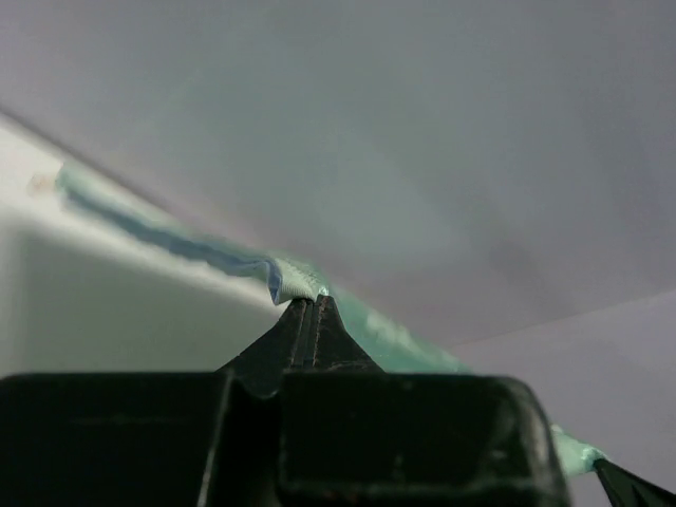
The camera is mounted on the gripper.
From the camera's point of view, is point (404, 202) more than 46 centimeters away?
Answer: Yes
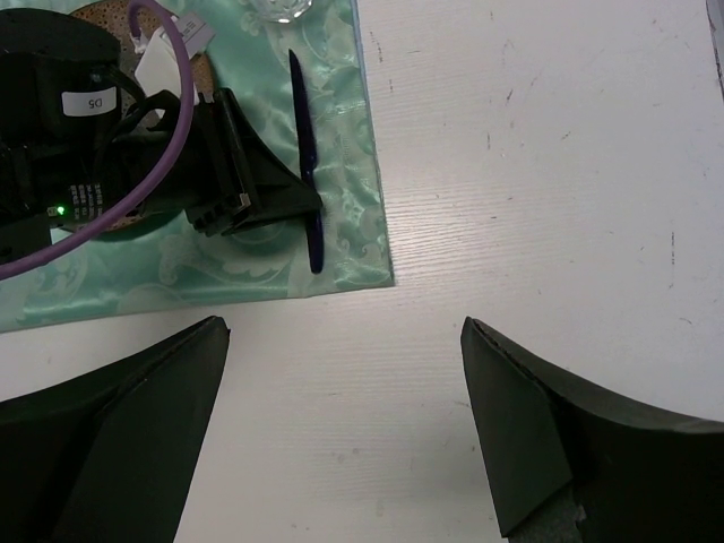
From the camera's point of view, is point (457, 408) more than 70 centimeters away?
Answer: No
